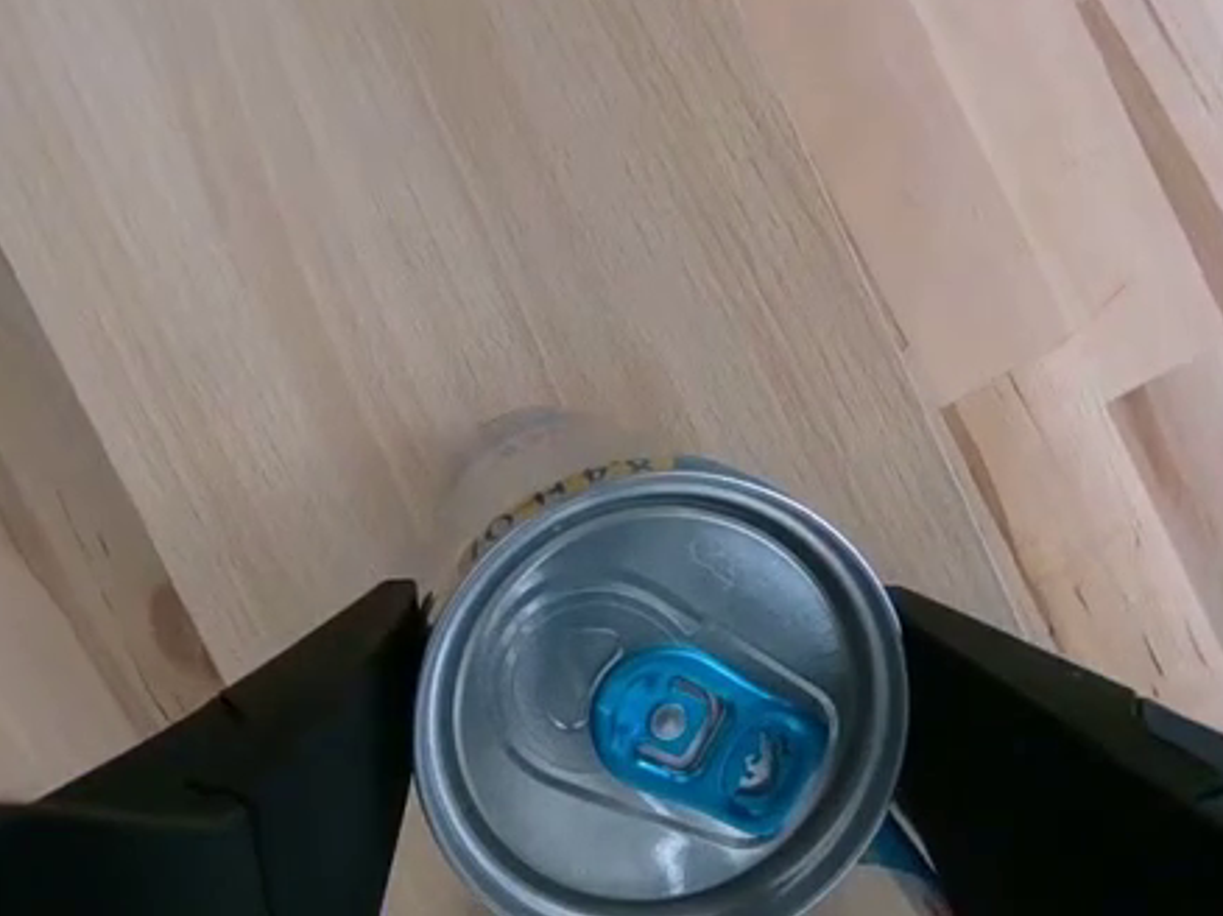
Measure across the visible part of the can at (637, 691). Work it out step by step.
True size ≈ 5.0 cm
Opposite edges: (427, 666), (906, 725)
Apparent size = √((906 - 427)² + (725 - 666)²) = 483 px
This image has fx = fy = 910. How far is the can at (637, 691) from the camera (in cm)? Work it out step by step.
Distance = focal length · true size / apparent size = 910 · 5.0 / 483 = 9.4 cm
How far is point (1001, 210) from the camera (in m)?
0.27
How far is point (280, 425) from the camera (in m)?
0.24
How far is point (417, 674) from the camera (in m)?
0.09
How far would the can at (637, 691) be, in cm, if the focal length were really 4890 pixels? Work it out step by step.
Distance = focal length · true size / apparent size = 4890 · 5.0 / 483 = 50.6 cm
